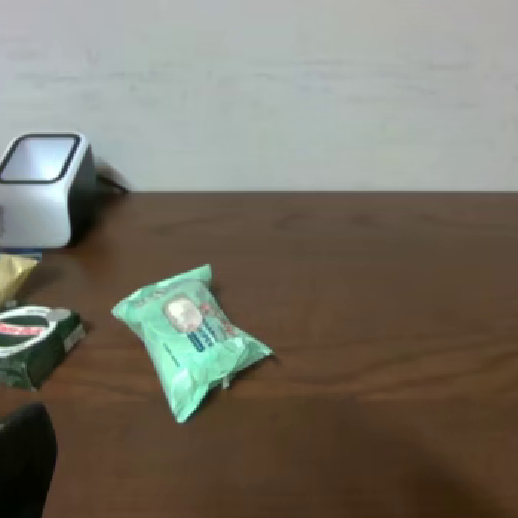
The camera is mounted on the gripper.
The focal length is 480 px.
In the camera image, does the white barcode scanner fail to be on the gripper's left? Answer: No
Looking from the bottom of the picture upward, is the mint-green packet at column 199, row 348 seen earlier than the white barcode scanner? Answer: Yes
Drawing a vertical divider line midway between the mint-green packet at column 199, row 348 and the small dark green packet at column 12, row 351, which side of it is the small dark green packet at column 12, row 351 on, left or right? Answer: Left
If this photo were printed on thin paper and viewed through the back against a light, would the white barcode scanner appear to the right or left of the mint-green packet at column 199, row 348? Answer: Right
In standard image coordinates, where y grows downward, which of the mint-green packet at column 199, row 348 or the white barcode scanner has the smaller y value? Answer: The white barcode scanner
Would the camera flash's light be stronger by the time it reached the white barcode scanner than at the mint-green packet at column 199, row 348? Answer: No
